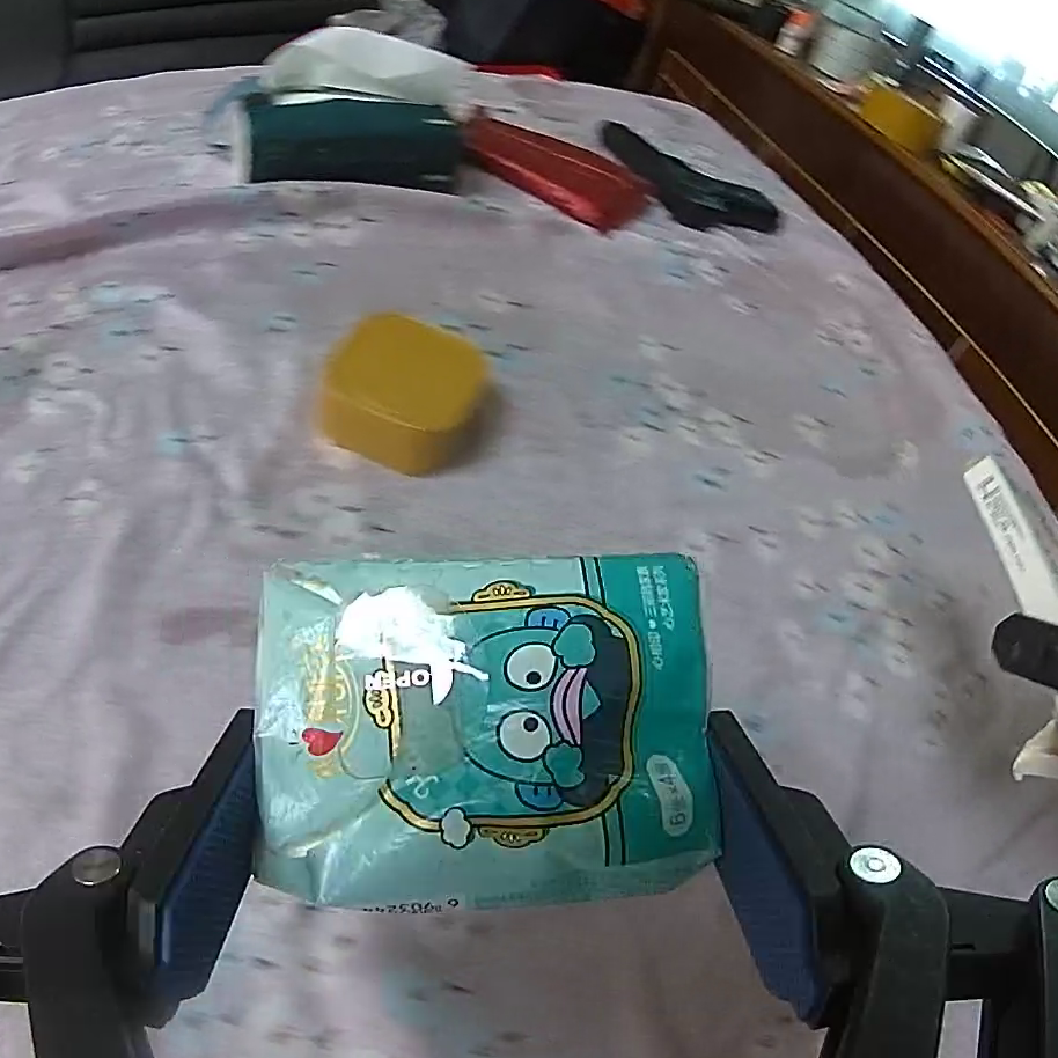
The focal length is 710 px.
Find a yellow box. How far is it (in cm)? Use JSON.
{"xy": [404, 389], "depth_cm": 29.2}
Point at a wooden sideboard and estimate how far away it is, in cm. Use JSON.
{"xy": [1027, 389], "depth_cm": 55.8}
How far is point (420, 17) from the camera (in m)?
1.036
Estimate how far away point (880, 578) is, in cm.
33.2
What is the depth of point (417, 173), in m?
0.421
